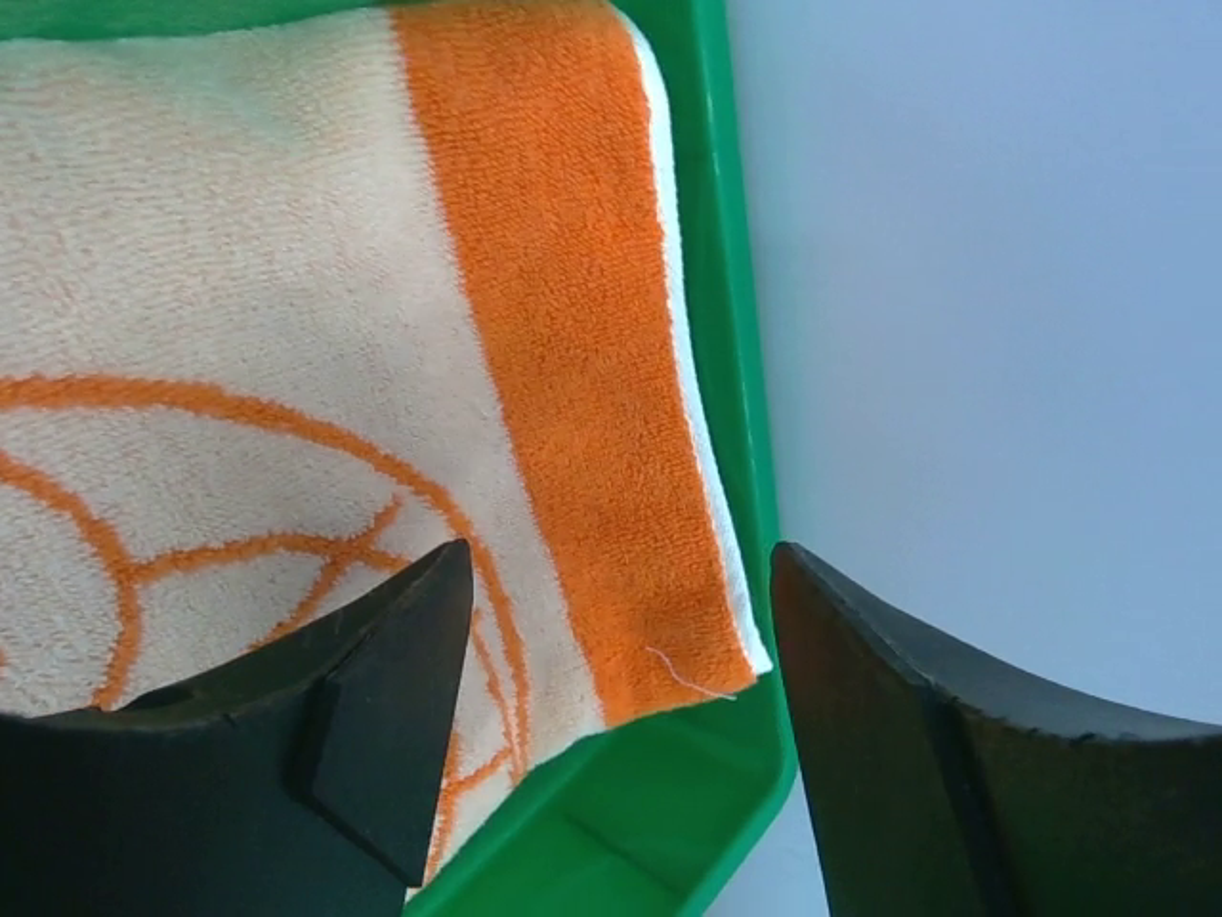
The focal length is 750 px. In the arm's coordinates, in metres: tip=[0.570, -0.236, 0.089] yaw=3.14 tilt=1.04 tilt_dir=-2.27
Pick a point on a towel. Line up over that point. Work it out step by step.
Towel: pixel (346, 314)
Where the gripper would land: (498, 530)
Error right in the image ~ -0.036 m
Error up in the image ~ 0.048 m
Image right, in the arm's axes = (cos(yaw), sin(yaw)) = (cos(3.14), sin(3.14)) = (-1.000, 0.002)
Image up, in the arm's axes = (-sin(yaw), cos(yaw)) = (-0.002, -1.000)
Move = error right * image right + error up * image up = -0.036 * (-1.000, 0.002) + 0.048 * (-0.002, -1.000) = (0.036, -0.048) m
Goal = tip + move = (0.570, -0.236) + (0.036, -0.048) = (0.606, -0.284) m
Distance to move = sqrt(0.036**2 + (-0.048)**2) = 0.060 m
Lined up to begin with (within 0.02 m)? 0.060 >= 0.02, so no
